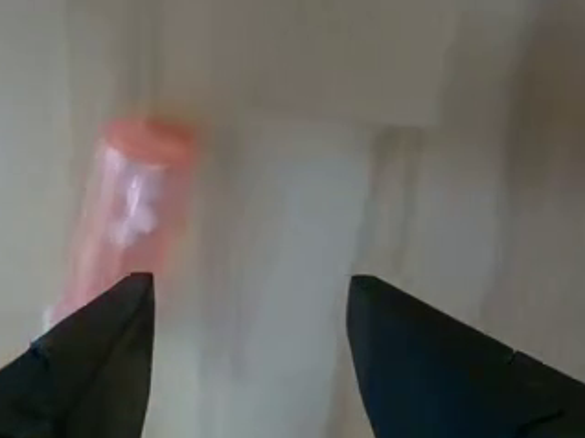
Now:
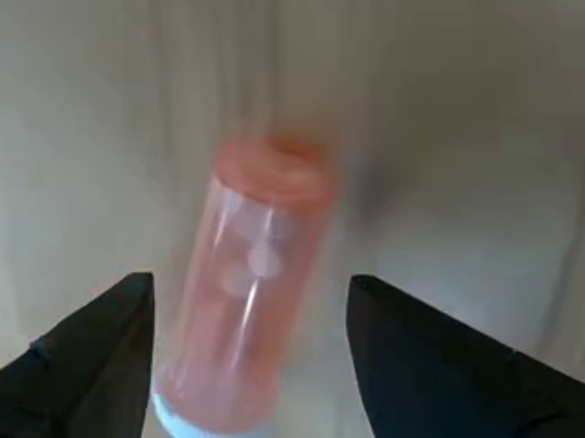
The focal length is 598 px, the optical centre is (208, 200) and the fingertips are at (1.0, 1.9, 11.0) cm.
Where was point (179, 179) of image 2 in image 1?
[77, 152]
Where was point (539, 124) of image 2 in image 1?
[339, 120]
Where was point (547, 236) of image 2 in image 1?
[348, 209]
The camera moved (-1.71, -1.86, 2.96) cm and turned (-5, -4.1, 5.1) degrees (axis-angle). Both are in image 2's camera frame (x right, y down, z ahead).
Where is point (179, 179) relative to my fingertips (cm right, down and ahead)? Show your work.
Match in image 1: (77, 152)
Lens distortion: small
Corrected for the turn = (77, 152) rotated by (5, 4.1, -5.1) degrees = (114, 110)
Disparity in y = 110 − 179 = -69 px
Pixels from centre = 110 − 200 = -90 px
Depth = (focal length × move down − pixels from centre × move ahead) / disparity = (598 × (-1.86) − (-90) × 2.96) / (-69) = (-1112.28 − (-266.4)) / (-69) = -845.88 / (-69) = 12.3 cm
Right of the camera = (x − centre x) × depth / focal length = (179 − 208) × 12.3 / 598 = -0.6 cm
Down from the camera = (y − centre y) × depth / focal length = (179 − 200) × 12.3 / 598 = -0.4 cm
From the fingertips = (right, down, depth) − fingertips = (-0.6, -0.4, 12.3) − (1.0, 1.9, 11.0) = (-1.6, -2.3, 1.3) cm
Between the fingers? no
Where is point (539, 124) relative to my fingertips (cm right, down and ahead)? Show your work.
Match in image 1: (339, 120)
Lens distortion: small
Corrected for the turn = (339, 120) rotated by (5, 4.1, -5.1) degrees = (377, 50)
Disparity in x = 377 − 539 = -162 px
Pixels from centre = 377 − 208 = 169 px
Depth = (focal length × move right − pixels from centre × move ahead) / disparity = (598 × (-1.71) − 169 × 2.96) / (-162) = (-1022.58 − 500.24) / (-162) = -1522.82 / (-162) = 9.4 cm
Right of the camera = (x − centre x) × depth / focal length = (539 − 208) × 9.4 / 598 = 5.2 cm
Down from the camera = (y − centre y) × depth / focal length = (124 − 200) × 9.4 / 598 = -1.2 cm
From the fingertips = (right, down, depth) − fingertips = (5.2, -1.2, 9.4) − (1.0, 1.9, 11.0) = (4.2, -3.1, -1.6) cm
Between the fingers? no
